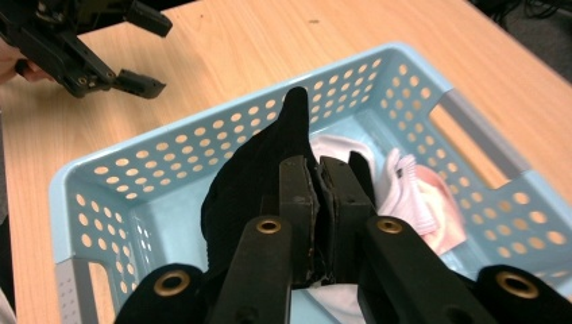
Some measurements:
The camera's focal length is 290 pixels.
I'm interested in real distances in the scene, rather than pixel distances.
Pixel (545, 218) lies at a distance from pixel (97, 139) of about 39.0 centimeters.
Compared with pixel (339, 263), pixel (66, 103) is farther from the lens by 24.6 centimeters.
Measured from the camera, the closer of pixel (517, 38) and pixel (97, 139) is pixel (97, 139).
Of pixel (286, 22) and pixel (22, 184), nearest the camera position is pixel (22, 184).
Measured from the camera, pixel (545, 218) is 19.3 centimeters away.
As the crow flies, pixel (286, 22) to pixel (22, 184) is 34.8 centimeters.
